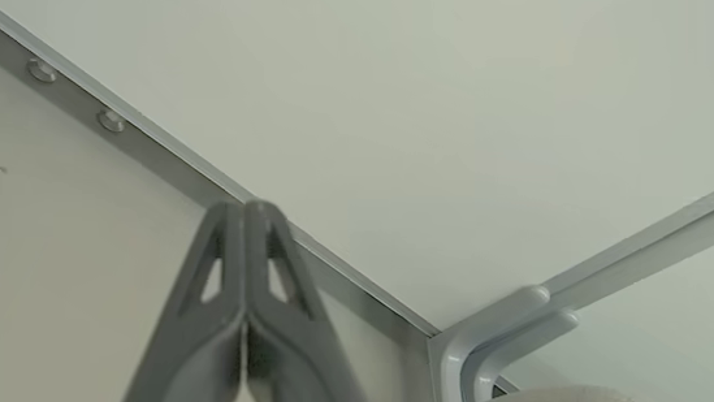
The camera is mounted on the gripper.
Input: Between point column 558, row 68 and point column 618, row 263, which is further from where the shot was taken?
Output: Point column 618, row 263.
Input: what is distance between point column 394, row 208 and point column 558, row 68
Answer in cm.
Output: Approximately 24.7 cm.
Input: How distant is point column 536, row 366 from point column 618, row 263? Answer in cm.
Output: Approximately 22.8 cm.
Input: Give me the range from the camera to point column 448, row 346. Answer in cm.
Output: Approximately 96.3 cm.
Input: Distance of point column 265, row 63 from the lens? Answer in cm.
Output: Approximately 70.7 cm.
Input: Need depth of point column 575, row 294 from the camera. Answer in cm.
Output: Approximately 93.8 cm.
